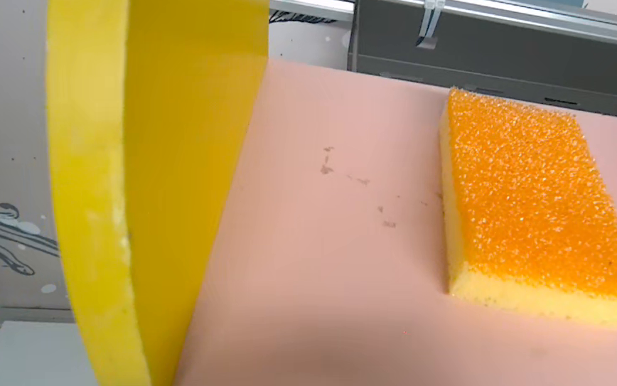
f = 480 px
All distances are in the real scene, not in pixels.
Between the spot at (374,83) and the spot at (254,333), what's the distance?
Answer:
16.8 centimeters
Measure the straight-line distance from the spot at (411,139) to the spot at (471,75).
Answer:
21.0 centimeters
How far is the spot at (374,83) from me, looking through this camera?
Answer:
27.6 centimeters
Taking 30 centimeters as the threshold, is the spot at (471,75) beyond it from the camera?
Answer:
yep
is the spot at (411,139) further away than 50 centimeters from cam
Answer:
nope
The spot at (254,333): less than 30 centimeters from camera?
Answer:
yep
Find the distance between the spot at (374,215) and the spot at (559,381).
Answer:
9.0 centimeters
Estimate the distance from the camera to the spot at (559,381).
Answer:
14.1 centimeters
